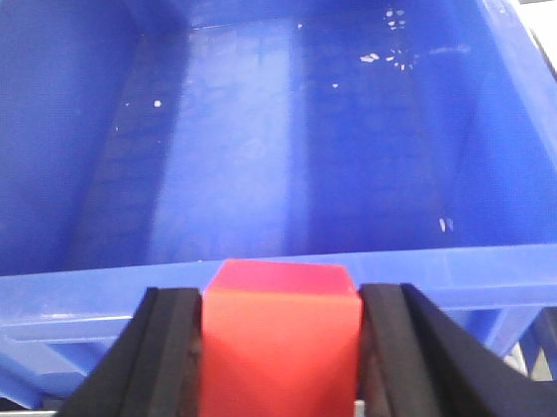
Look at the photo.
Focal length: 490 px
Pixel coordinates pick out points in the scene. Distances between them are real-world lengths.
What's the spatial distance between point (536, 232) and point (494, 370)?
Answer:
They're about 16 cm apart.
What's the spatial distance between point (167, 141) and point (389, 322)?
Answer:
They're about 41 cm apart.
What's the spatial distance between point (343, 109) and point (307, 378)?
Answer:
They're about 40 cm apart.
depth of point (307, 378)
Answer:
Around 10 cm.
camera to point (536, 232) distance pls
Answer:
Its depth is about 22 cm.
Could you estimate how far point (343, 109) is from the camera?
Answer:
Roughly 47 cm from the viewpoint.
